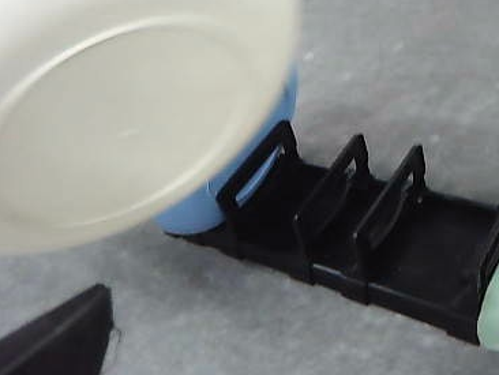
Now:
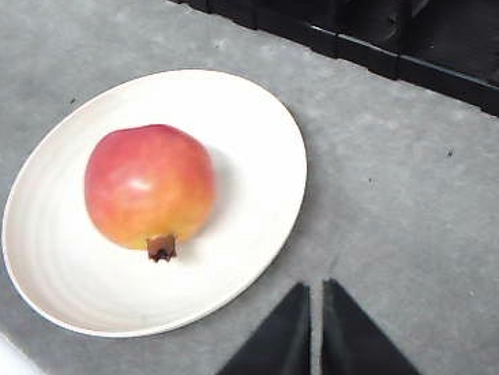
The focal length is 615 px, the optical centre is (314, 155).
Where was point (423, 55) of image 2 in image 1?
[389, 282]
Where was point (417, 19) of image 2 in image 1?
[380, 249]
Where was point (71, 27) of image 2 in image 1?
[80, 268]
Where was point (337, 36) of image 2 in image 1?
[311, 266]
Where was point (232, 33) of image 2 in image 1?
[221, 263]
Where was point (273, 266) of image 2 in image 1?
out of view
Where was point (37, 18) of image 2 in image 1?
[52, 260]
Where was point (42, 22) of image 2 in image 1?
[56, 264]
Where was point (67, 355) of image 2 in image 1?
out of view
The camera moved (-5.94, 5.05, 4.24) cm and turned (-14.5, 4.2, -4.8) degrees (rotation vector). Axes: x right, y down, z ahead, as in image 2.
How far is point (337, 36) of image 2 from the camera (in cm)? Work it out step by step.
In image 1: (311, 266)
Lens distortion: small
With the camera's turn undone = (311, 266) rotated by (14.5, -4.2, 4.8) degrees = (263, 107)
Shift in x = 263 - 337 = -74 px
Pixels from centre = 263 - 314 = -51 px
Depth = (focal length * move right - pixels from centre * move ahead) / shift = (615 * (-5.94) - (-51) * 4.24) / (-74) = (-3653.1 - (-216.24)) / (-74) = -3436.86 / (-74) = 46.4 cm
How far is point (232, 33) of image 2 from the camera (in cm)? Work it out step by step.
In image 1: (221, 263)
Lens distortion: small
With the camera's turn undone = (221, 263) rotated by (14.5, -4.2, 4.8) degrees = (173, 97)
Shift in y = 97 - 33 = 64 px
Pixels from centre = 97 - 155 = -58 px
Depth = (focal length * move down - pixels from centre * move ahead) / shift = (615 * 5.05 - (-58) * 4.24) / 64 = (3105.75 - (-245.92)) / 64 = 3351.67 / 64 = 52.4 cm
